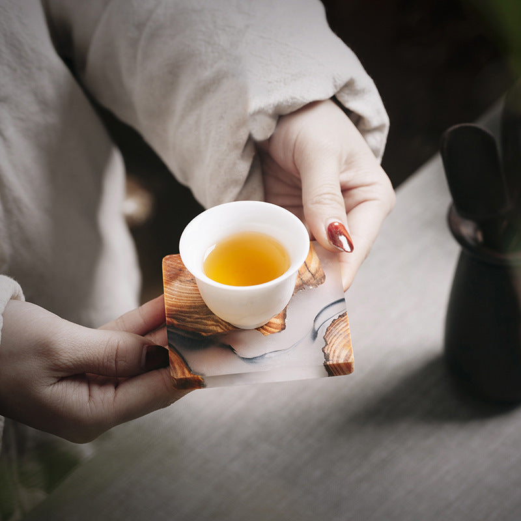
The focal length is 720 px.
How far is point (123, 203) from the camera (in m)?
0.45
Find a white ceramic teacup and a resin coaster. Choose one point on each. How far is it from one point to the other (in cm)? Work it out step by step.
White ceramic teacup: at (231, 224), depth: about 37.1 cm
Resin coaster: at (263, 346), depth: about 37.2 cm
Difference in the image plane: about 6.5 cm
Depth difference = 37.2 - 37.1 = 0.1 cm
Straight-line distance = sqrt(difference in the image plane^2 + depth difference^2) = sqrt(6.5^2 + 0.1^2) = 6.5 cm
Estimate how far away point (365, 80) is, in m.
0.41
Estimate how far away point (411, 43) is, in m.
0.46
